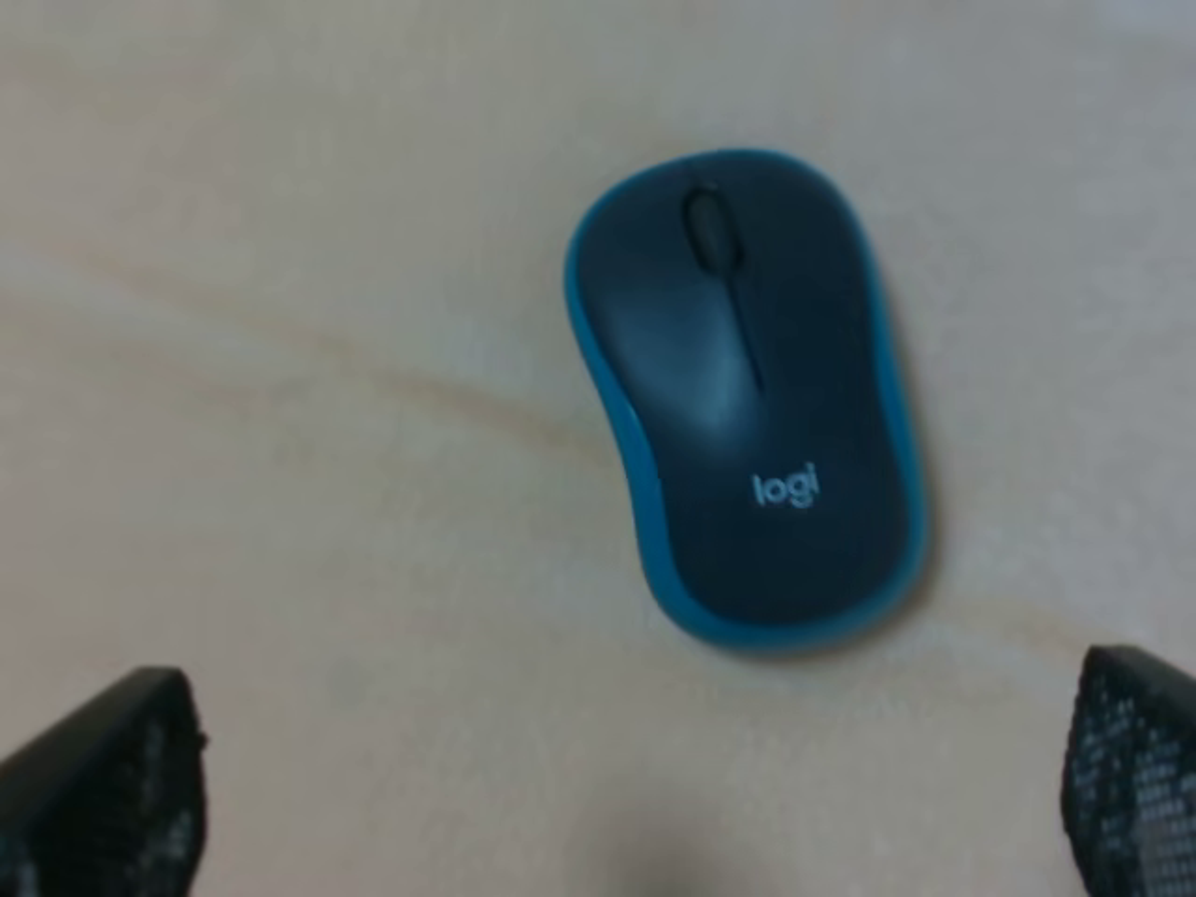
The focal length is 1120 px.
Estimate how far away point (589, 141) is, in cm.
22.7
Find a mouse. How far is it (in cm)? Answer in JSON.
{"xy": [729, 303], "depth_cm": 19.5}
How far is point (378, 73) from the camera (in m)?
0.227
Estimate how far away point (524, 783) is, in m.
0.224
